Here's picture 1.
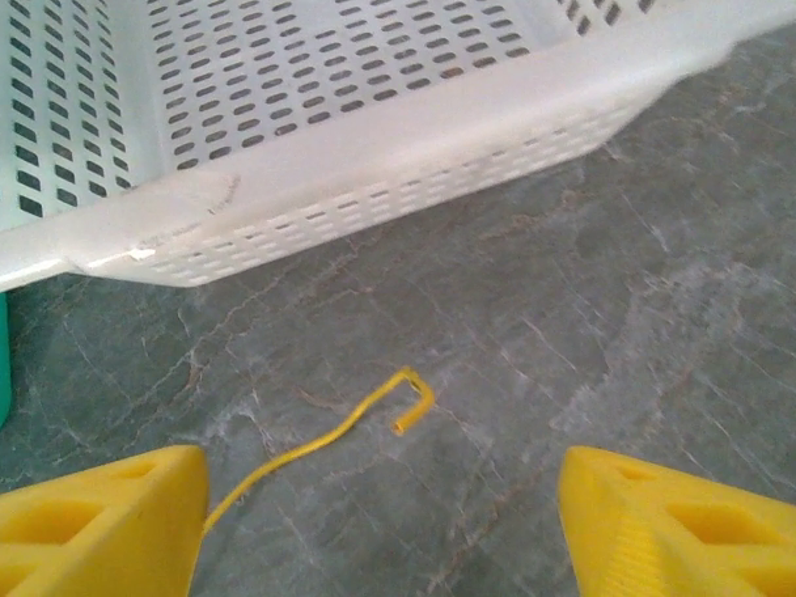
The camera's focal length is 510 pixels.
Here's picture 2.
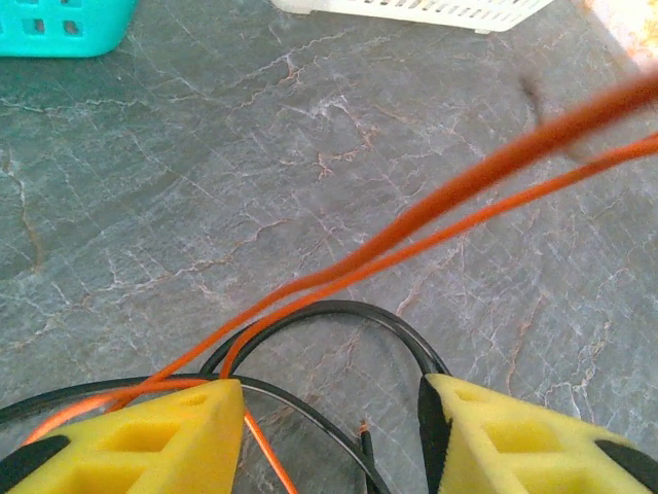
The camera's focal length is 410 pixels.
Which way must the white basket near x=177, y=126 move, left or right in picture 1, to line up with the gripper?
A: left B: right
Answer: B
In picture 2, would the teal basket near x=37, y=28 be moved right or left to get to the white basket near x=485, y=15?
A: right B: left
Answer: A
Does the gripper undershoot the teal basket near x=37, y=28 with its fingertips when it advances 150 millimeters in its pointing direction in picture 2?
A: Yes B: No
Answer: B
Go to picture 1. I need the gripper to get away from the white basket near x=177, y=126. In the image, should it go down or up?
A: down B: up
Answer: A
